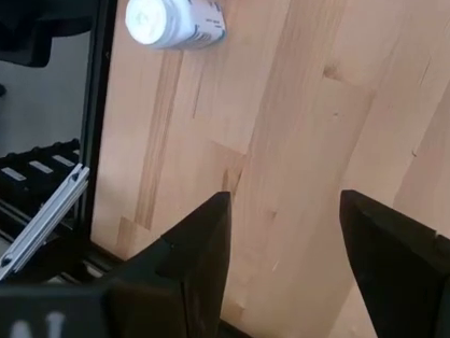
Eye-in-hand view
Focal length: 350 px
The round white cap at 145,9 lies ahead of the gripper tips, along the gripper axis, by 18 centimeters.
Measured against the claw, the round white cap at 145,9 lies left.
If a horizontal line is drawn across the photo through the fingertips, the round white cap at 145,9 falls above it.
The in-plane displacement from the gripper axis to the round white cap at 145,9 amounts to 9 centimeters left and 7 centimeters up.
